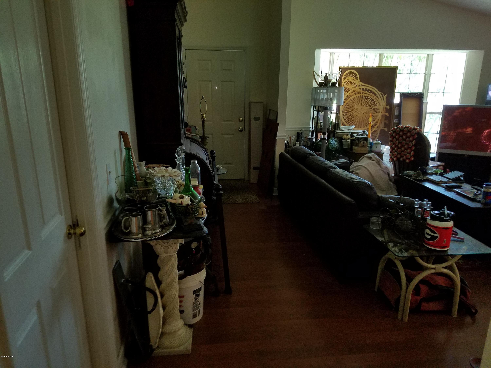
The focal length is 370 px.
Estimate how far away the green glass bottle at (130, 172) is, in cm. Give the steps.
Edge pixels: (130, 148), (130, 192)
Physical size: about 32.6 cm
Apparent size = 192 - 148 = 44 px
Distance = focal length * physical size / apparent size = 370 * 32.6 / 44 = 274.1 cm
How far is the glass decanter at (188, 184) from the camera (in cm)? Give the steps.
Edge pixels: (184, 167), (197, 202)
Physical size: about 24.2 cm
Apparent size = sqrt((197 - 184)^2 + (202 - 167)^2) = 37 px
Distance = focal length * physical size / apparent size = 370 * 24.2 / 37 = 242.0 cm
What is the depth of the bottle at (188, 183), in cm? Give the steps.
Edge pixels: (184, 167), (197, 202)
Physical size: about 24.2 cm
Apparent size = sqrt((197 - 184)^2 + (202 - 167)^2) = 37 px
Distance = focal length * physical size / apparent size = 370 * 24.2 / 37 = 242.0 cm
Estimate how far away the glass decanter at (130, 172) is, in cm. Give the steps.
Edge pixels: (130, 148), (130, 192)
Physical size: about 32.5 cm
Apparent size = 192 - 148 = 44 px
Distance = focal length * physical size / apparent size = 370 * 32.5 / 44 = 273.3 cm
